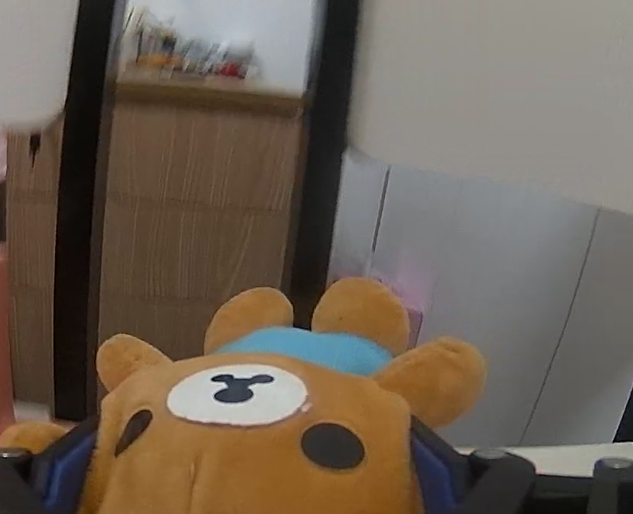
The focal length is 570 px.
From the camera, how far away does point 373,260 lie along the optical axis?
1308mm

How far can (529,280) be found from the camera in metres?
0.70

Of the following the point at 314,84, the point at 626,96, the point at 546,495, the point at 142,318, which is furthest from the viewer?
the point at 142,318

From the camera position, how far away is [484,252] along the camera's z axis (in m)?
0.84

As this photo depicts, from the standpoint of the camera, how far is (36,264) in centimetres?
73.7

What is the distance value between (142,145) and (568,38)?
1.832 feet

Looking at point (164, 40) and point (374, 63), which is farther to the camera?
point (164, 40)

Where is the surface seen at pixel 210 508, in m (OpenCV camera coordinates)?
(-0.017, 0.041, 0.088)

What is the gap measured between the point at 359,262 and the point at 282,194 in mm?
549

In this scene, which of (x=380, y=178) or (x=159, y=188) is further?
(x=380, y=178)

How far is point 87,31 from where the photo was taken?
0.940 ft

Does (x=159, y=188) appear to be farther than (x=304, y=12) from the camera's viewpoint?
No

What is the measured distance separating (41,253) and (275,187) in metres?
0.34

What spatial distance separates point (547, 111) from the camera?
0.34 m

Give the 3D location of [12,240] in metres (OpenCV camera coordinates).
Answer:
(-0.416, -0.026, 0.725)

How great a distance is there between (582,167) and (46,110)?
0.34 meters

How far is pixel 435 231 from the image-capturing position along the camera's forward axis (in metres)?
1.03

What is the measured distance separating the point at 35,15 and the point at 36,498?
29.6 centimetres

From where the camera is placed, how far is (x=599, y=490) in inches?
3.13

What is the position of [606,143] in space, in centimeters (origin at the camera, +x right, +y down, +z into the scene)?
(19.9, -7.8, 35.7)

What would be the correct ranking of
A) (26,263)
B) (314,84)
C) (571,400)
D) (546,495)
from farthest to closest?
(26,263), (571,400), (314,84), (546,495)

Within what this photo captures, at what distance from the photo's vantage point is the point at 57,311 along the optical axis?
316mm

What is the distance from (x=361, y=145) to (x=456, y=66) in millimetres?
77
